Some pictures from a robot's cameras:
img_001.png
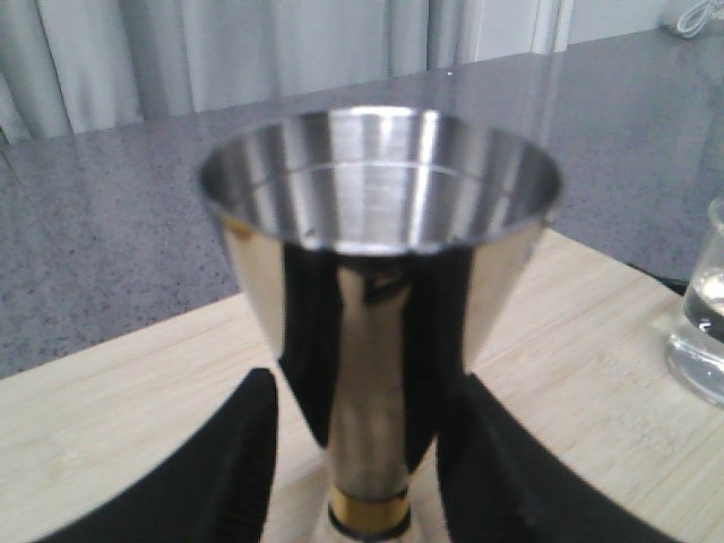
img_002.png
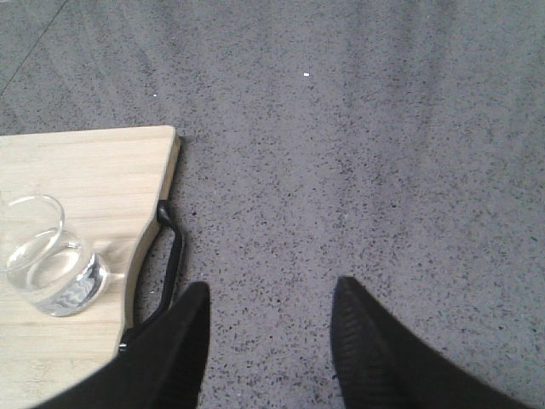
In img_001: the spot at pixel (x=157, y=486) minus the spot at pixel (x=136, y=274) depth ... -22.5 centimeters.
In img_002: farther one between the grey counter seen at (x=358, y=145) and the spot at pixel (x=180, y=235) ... The grey counter seen at (x=358, y=145).
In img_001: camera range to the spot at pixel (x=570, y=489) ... 7.5 centimeters.
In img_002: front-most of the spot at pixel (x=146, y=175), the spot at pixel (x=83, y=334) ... The spot at pixel (x=83, y=334).
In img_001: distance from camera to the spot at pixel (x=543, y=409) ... 19.3 centimeters.
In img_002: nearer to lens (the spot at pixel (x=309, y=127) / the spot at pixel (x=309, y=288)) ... The spot at pixel (x=309, y=288).
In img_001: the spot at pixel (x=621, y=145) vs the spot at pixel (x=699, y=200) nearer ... The spot at pixel (x=699, y=200).
